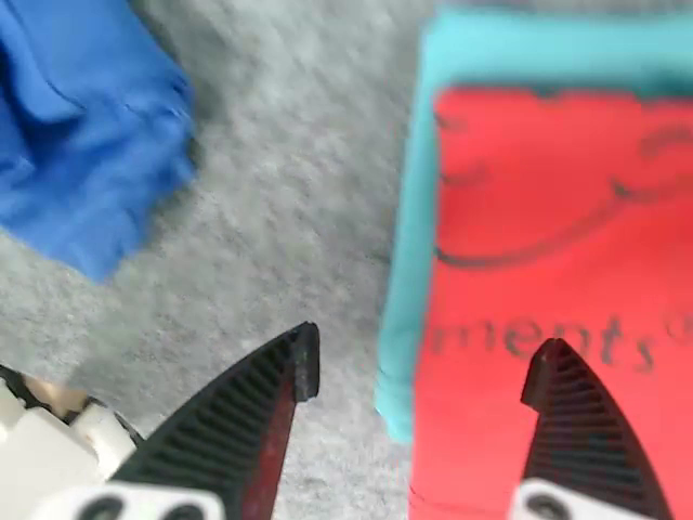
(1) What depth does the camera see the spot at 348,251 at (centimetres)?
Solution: ~18.4 cm
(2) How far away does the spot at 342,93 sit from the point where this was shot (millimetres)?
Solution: ~156 mm
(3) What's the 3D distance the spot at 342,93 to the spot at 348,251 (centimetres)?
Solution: ~5.7 cm
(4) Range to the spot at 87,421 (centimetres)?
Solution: ~24.1 cm
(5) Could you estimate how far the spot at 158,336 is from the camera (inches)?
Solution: ~8.5 in
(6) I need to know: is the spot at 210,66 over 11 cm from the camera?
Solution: yes
